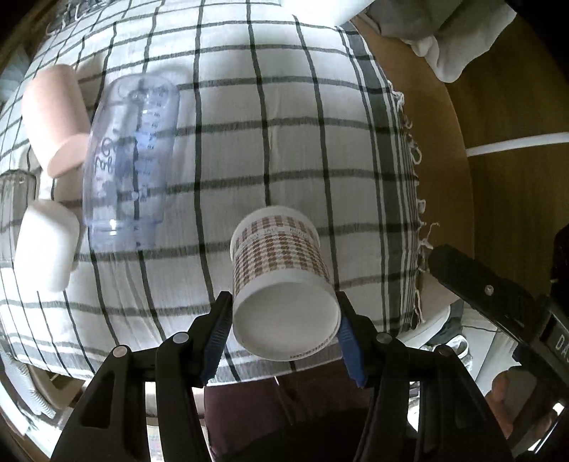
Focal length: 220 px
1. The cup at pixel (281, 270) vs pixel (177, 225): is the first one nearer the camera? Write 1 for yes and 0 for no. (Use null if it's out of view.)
1
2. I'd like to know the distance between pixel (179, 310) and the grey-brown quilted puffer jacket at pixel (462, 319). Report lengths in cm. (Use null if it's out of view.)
null
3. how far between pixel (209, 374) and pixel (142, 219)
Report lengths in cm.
Just about 14.6 cm.
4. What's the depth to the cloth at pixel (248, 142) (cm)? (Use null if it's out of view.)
Approximately 17.5 cm.
